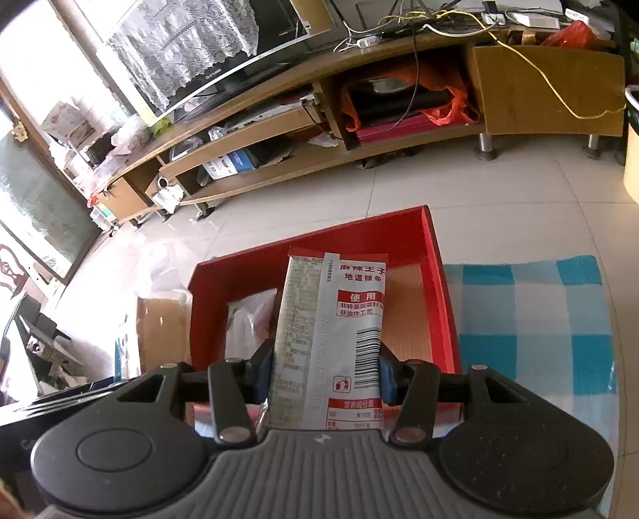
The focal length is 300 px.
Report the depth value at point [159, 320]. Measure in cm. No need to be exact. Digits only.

15

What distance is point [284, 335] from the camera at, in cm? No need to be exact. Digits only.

13

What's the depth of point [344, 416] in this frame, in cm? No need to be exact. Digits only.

12

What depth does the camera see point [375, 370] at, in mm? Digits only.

123

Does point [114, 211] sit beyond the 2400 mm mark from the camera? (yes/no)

No

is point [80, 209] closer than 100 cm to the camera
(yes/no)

No

